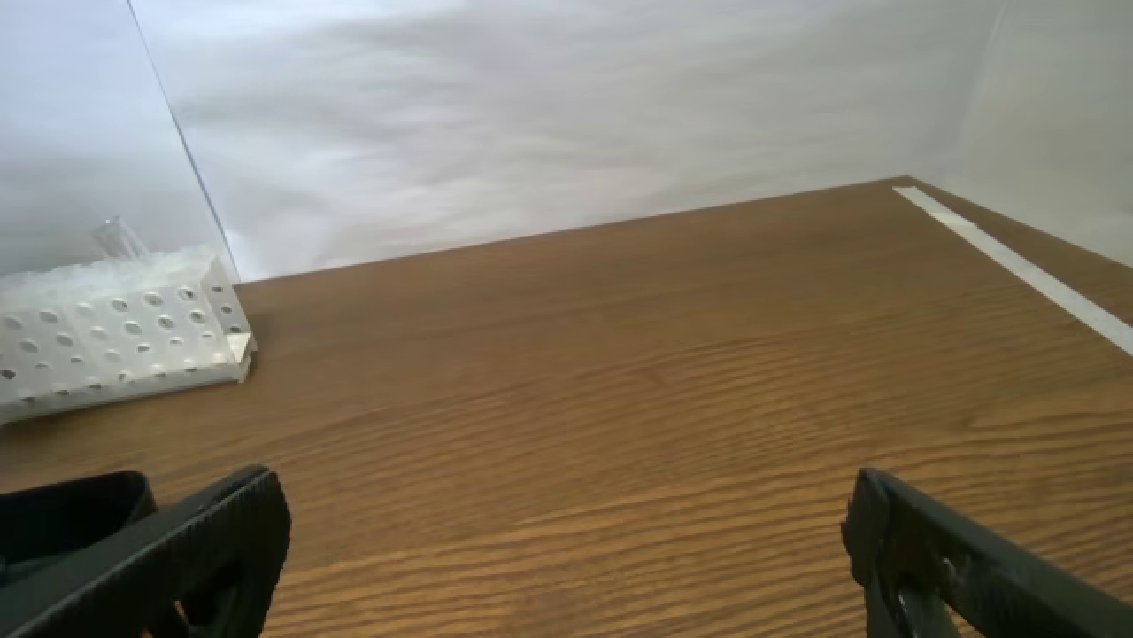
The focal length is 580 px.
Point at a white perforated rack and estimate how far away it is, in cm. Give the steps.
Pixel: (124, 328)
Edge pixels: (105, 260), (130, 398)
Apparent size = √((130 − 105)² + (398 − 260)²) = 140 px
True size ≈ 10.7 cm
Distance from the camera = focal length × true size ÷ apparent size = 580 × 10.7 ÷ 140 = 44.3 cm
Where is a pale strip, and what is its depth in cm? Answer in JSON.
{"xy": [1059, 293], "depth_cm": 46.2}
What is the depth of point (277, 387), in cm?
44.3
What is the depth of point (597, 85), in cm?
57.8
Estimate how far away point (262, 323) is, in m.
0.528
